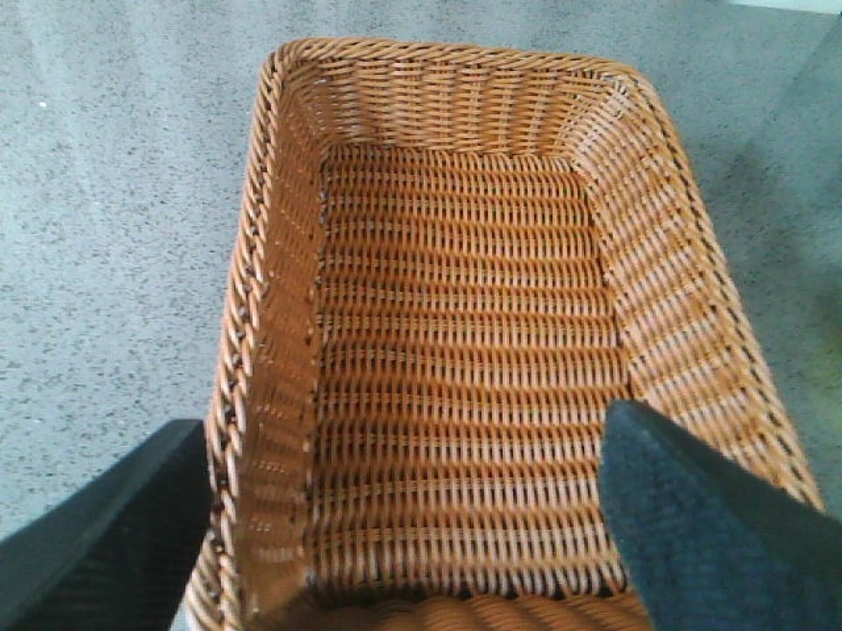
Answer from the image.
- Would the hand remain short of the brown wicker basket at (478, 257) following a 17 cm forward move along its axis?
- Yep.
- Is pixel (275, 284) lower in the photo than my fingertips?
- Nope.
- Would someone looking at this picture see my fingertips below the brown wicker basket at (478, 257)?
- Yep.
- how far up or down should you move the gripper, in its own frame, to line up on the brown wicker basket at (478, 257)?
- Down: 4.3 cm.
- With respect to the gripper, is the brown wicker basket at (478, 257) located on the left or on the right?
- Right.
